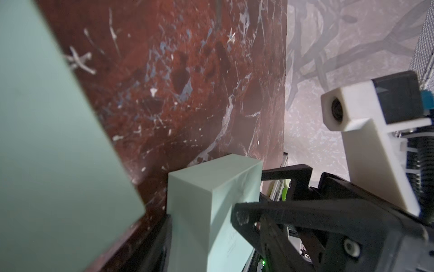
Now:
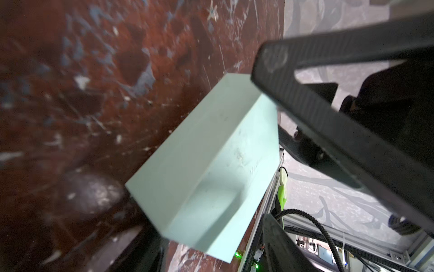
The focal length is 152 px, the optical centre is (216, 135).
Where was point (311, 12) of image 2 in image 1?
[311, 28]
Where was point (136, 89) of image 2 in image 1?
[181, 97]
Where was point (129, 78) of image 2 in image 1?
[177, 89]
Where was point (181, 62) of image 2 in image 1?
[208, 76]
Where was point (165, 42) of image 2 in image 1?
[199, 62]
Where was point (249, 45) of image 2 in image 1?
[257, 59]
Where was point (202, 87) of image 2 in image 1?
[222, 95]
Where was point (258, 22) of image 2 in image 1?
[264, 40]
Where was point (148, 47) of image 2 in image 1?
[189, 66]
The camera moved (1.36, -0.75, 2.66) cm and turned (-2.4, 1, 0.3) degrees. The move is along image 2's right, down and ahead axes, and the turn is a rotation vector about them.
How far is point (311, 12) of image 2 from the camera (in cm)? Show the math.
In image 1: (311, 28)
Lens distortion: small, but non-square pixels can throw off triangulation
Depth by eye: about 31.3 cm
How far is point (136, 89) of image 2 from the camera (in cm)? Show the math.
In image 1: (181, 97)
Lens distortion: small
Without the rotation = (181, 97) rotated by (2.4, -1, -0.3) degrees = (178, 90)
Shift in x = 178 - 136 = 42 px
Pixels from centre = 178 - 216 = -38 px
Depth = (focal length * move right - pixels from centre * move ahead) / shift = (152 * 1.36 - (-38) * 2.66) / 42 = (206.72 - (-101.08)) / 42 = 307.8 / 42 = 7.3 cm
